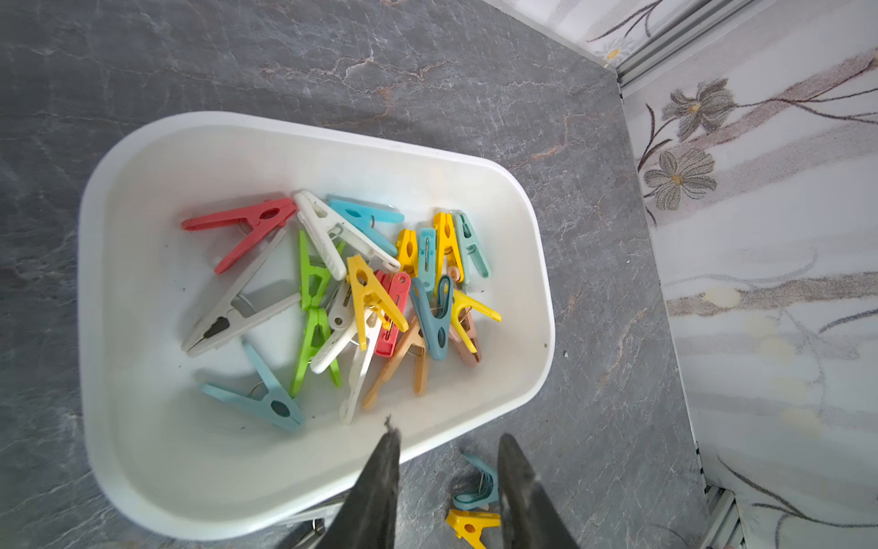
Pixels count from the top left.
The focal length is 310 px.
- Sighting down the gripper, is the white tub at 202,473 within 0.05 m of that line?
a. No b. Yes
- a
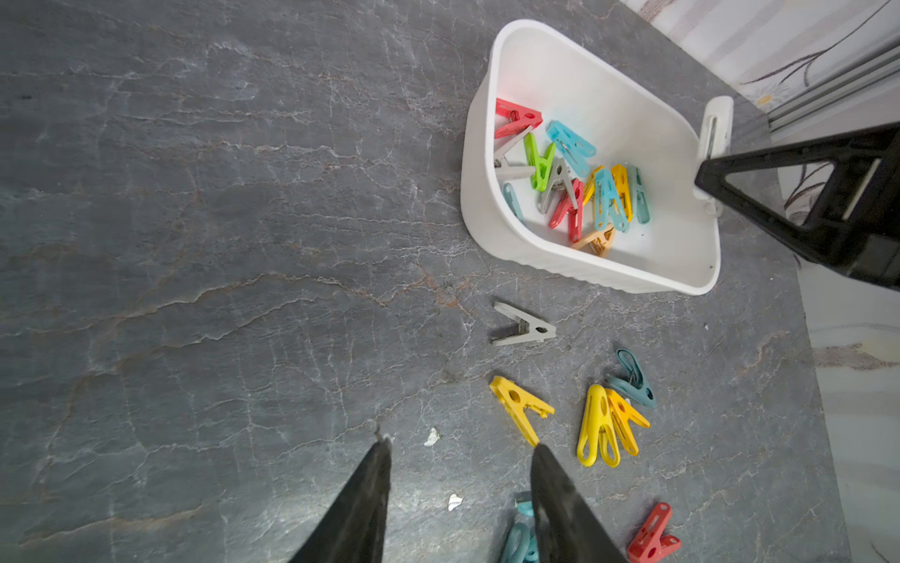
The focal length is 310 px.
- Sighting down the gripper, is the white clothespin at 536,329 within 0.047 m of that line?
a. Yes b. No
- b
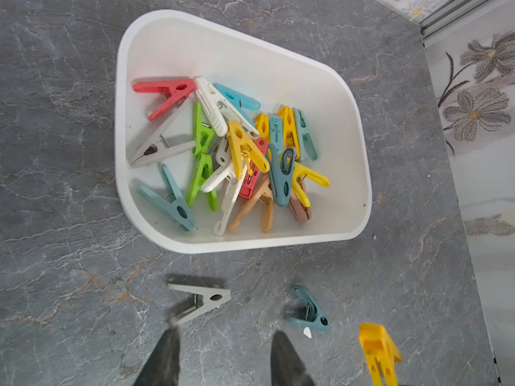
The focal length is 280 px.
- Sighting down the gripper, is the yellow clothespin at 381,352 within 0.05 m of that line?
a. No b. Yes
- a
